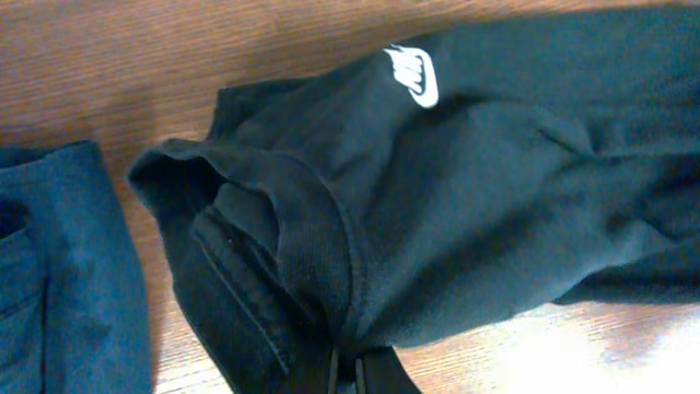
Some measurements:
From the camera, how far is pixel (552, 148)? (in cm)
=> 22.8 centimeters
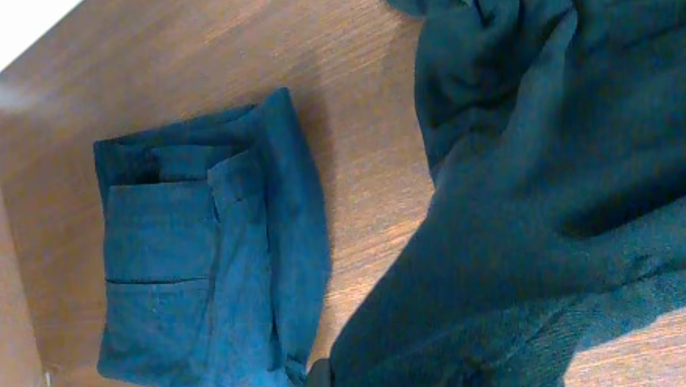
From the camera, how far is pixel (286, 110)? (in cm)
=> 44.3 centimeters
